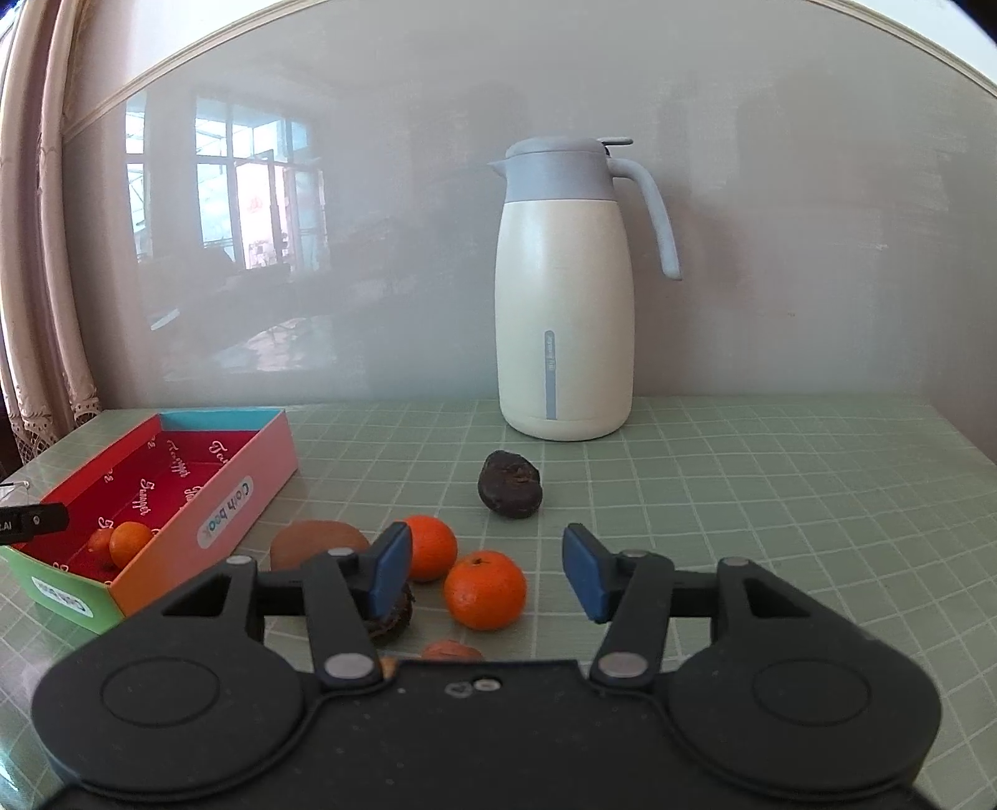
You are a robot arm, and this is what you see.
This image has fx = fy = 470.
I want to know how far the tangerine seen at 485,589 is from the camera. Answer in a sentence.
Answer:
Relative to the camera, the tangerine seen at 485,589 sits at a depth of 22 centimeters.
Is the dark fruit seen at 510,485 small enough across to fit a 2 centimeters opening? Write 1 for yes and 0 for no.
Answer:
0
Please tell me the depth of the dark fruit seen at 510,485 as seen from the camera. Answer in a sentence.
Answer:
The depth of the dark fruit seen at 510,485 is 32 centimeters.
